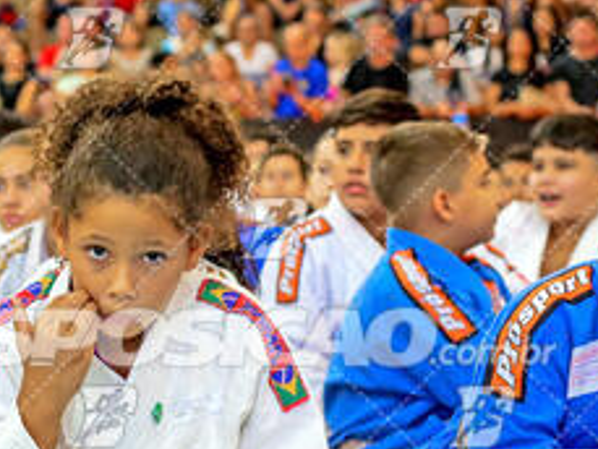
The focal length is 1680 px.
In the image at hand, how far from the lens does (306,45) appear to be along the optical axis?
6.31 metres

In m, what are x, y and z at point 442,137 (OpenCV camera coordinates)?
(0.25, -0.15, 3.00)

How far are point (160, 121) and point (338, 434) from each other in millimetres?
892

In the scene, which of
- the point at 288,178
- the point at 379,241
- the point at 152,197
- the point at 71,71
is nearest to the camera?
the point at 152,197

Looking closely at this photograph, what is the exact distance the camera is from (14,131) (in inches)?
171

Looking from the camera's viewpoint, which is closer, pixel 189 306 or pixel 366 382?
pixel 189 306

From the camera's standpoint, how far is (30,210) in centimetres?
394

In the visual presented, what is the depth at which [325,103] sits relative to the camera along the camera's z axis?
6.11 m

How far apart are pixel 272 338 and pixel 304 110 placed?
3798mm

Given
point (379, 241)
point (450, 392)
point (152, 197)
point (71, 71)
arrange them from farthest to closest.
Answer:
point (71, 71) > point (379, 241) > point (450, 392) > point (152, 197)

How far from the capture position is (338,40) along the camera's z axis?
6.30 meters

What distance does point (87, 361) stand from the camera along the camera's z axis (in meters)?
2.03

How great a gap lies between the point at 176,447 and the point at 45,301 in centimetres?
25

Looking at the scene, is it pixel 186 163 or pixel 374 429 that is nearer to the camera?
pixel 186 163

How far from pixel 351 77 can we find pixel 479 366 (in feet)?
11.5

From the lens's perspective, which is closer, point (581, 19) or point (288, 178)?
point (288, 178)

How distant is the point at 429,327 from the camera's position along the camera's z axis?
9.26 feet

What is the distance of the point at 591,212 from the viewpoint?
13.3 ft

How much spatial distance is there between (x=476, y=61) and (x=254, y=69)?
1542mm

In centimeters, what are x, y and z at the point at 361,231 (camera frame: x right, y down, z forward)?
(13, 1, 342)

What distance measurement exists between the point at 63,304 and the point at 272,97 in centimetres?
415

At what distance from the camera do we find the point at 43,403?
201cm

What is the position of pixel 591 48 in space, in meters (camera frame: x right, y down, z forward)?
(1.05, -0.64, 6.23)
